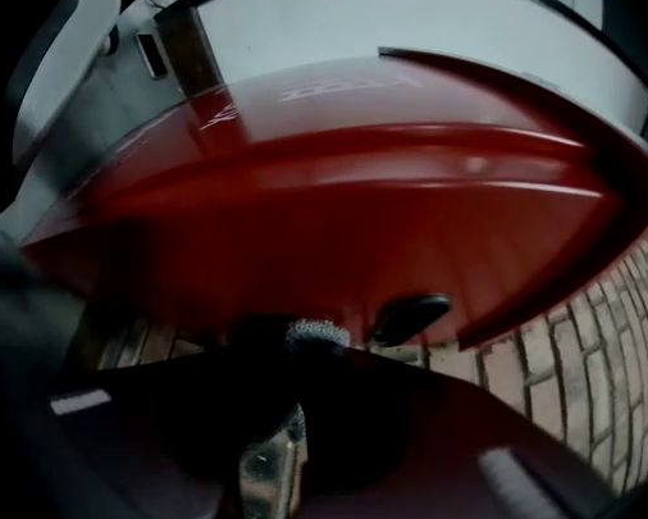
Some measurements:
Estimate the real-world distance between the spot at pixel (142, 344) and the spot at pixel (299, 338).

Just about 11.2in.

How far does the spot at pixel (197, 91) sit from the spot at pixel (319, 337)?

31.7in or so.

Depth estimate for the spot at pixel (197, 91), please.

I'd estimate 17.0in.

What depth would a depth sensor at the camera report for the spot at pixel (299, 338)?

It's 3.8in away.

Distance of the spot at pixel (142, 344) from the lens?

Somewhere near 7.9in.

